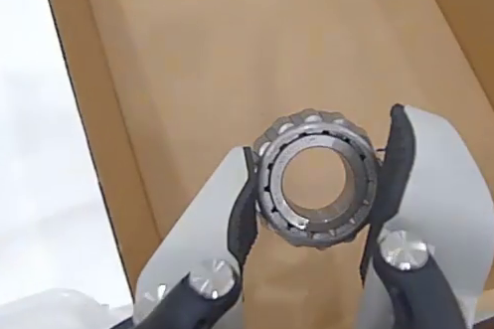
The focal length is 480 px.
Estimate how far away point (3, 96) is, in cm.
27.9
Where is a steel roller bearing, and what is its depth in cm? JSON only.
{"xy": [310, 129], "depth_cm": 12.0}
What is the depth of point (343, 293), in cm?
23.9
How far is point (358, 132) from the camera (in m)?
0.121
